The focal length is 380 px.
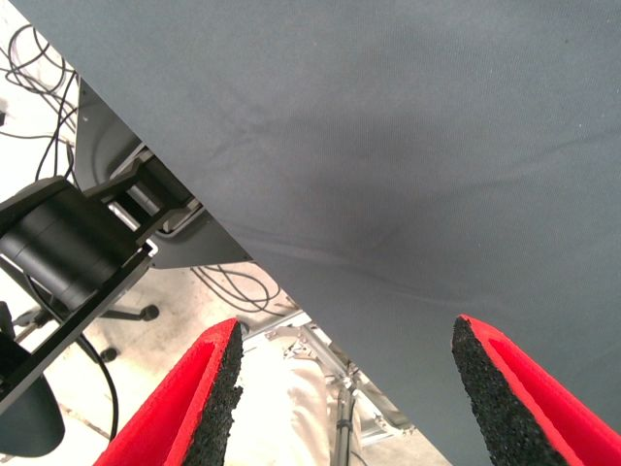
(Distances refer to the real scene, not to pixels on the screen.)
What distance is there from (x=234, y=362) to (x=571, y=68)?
0.731 ft

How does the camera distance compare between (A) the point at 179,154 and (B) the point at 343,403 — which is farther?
(B) the point at 343,403

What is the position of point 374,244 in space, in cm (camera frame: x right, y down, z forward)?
(4.3, 0.3, 26.0)

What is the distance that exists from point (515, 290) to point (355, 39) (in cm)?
19.8

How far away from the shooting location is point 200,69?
0.220m

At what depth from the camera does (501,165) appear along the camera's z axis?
223mm

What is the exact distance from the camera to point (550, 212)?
23.2 centimetres

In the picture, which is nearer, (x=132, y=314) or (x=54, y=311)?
(x=54, y=311)

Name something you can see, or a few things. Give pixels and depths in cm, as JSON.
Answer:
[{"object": "black stand", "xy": [67, 252], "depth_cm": 46.2}]

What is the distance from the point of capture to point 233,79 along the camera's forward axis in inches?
8.68

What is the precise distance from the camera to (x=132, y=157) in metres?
0.860

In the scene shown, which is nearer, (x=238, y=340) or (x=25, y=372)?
(x=238, y=340)

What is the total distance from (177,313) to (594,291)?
1593 millimetres

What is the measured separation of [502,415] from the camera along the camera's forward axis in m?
0.074

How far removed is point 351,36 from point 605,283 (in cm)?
23.2

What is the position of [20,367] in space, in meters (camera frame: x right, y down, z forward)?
(-0.294, 0.129, 0.374)

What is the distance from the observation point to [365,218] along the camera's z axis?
0.252m

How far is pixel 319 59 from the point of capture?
21.0 centimetres
